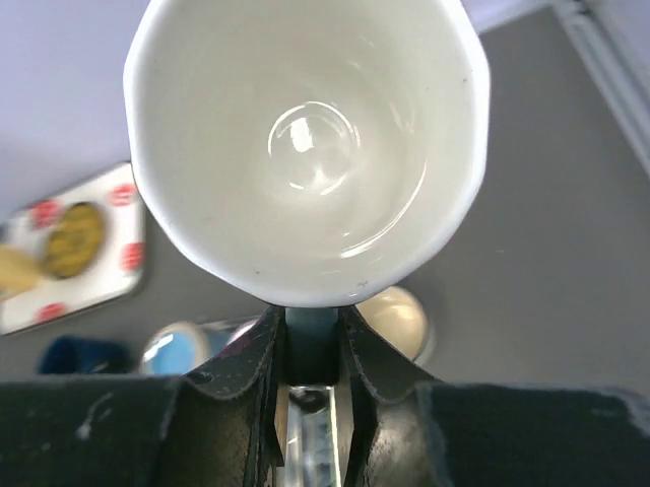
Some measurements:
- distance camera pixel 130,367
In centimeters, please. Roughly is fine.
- It's about 60 centimeters away.
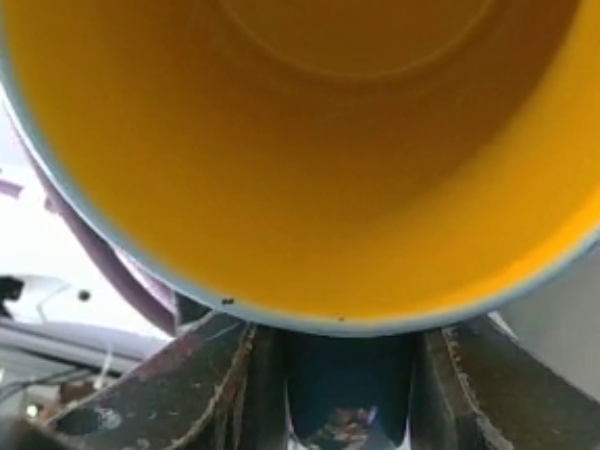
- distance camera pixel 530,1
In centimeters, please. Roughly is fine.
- It's about 13 centimeters away.
